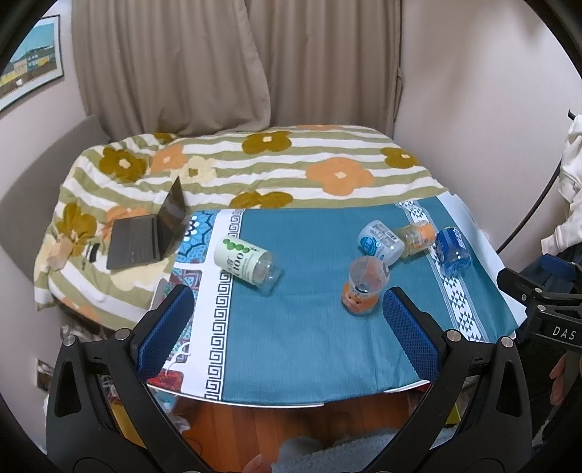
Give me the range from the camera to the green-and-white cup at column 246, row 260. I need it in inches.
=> Roughly 13.7 inches from the viewpoint.
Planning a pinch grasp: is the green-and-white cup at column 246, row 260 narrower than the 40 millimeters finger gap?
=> No
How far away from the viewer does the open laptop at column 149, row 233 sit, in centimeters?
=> I'd say 73.6 centimeters.
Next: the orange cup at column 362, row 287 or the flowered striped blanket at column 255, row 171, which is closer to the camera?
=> The orange cup sits closer.
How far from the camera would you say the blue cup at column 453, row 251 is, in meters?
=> Approximately 0.345 meters.
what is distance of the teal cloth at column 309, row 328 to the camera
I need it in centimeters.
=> 32.3 centimeters or so.
